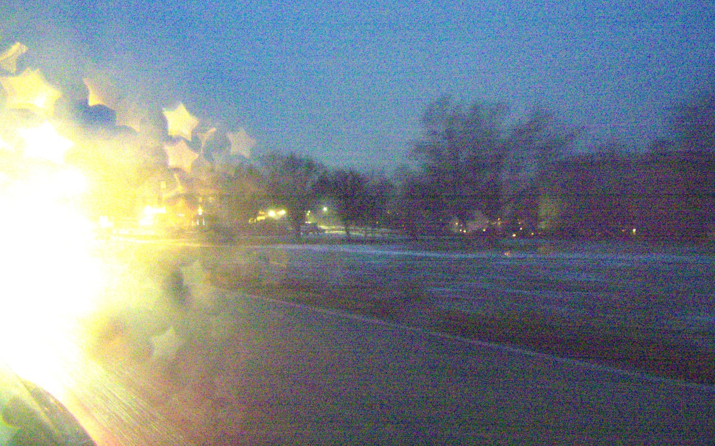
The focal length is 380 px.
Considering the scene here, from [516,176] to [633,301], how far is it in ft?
52.1

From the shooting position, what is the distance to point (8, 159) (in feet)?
196

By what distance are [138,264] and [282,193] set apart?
2166cm

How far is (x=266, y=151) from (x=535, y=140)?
25.2 meters

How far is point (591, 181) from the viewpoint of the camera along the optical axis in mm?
62988

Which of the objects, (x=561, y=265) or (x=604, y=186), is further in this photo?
(x=604, y=186)

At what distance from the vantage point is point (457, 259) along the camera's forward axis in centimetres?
1579

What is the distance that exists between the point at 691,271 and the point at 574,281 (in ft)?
16.1

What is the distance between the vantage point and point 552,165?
22.3m

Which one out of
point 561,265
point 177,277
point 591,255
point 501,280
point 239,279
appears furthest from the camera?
point 591,255

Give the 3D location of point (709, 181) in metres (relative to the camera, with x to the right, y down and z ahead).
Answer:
(22.09, -2.54, 23.91)

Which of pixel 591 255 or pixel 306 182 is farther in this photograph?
pixel 306 182

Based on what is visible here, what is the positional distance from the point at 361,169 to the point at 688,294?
26.6 metres

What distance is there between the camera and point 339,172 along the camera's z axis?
43745mm

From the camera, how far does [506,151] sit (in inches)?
874

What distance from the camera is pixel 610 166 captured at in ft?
204

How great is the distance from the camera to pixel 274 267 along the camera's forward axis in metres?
12.5

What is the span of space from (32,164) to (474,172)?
81.6 m

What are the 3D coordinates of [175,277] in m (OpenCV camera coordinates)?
(-5.46, 1.58, 11.18)

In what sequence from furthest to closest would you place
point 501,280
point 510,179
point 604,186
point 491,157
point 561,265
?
point 604,186
point 510,179
point 491,157
point 561,265
point 501,280

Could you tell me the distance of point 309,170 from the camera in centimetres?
3543

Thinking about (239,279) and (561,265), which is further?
(561,265)

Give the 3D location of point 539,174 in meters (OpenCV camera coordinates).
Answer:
(10.32, -2.70, 21.41)
